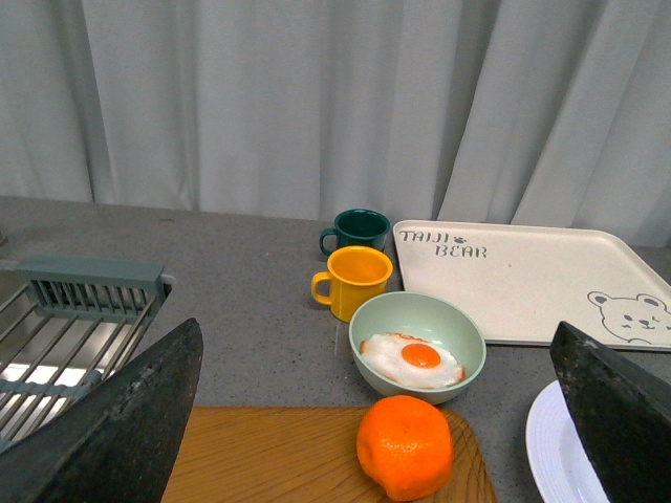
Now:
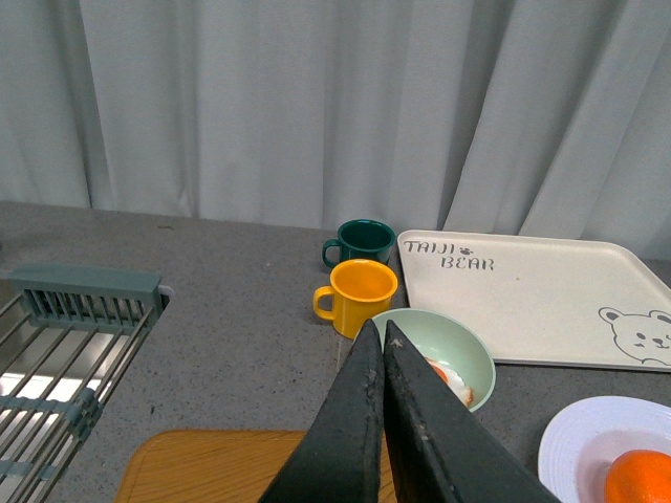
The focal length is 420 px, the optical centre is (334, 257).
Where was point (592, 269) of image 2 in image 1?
[582, 256]
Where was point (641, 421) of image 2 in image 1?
hidden
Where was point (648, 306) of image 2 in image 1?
[636, 290]
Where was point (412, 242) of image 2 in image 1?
[407, 232]
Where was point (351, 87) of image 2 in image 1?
[346, 81]
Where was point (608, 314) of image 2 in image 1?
[597, 298]
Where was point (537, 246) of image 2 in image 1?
[529, 235]
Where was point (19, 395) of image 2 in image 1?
[28, 381]
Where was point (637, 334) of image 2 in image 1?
[625, 316]
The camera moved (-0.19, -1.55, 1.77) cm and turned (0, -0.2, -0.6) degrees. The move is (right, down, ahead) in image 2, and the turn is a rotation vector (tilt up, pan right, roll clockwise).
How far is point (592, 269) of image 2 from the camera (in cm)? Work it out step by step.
In image 1: (582, 256)
Lens distortion: small
Corrected for the turn = (582, 256) rotated by (0, 0.2, 0.6) degrees = (584, 259)
Disparity in y = 259 - 269 = -10 px
Pixels from centre = 259 - 257 = 2 px
Depth = (focal length * move down - pixels from centre * move ahead) / disparity = (420 * (-1.55) - 2 * 1.77) / (-10) = (-651 - 3.54) / (-10) = -654.54 / (-10) = 65.5 cm
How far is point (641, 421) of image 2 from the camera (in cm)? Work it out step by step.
In image 1: hidden, so can't triangulate
Estimated depth ≈ 38.6 cm
